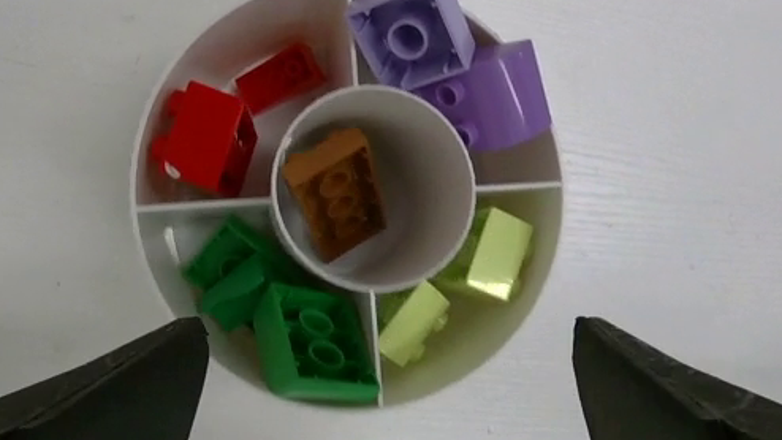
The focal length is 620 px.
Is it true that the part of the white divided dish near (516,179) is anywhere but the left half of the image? yes
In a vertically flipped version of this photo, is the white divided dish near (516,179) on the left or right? right
